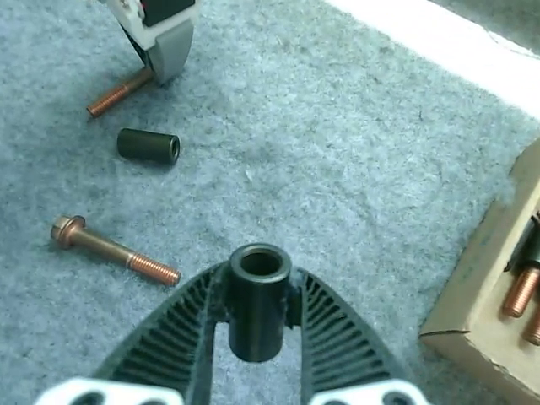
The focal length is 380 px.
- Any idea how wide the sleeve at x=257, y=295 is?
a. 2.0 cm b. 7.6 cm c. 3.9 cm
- a
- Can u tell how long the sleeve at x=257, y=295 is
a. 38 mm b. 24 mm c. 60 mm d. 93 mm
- a
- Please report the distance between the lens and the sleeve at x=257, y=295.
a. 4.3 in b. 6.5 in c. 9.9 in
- a
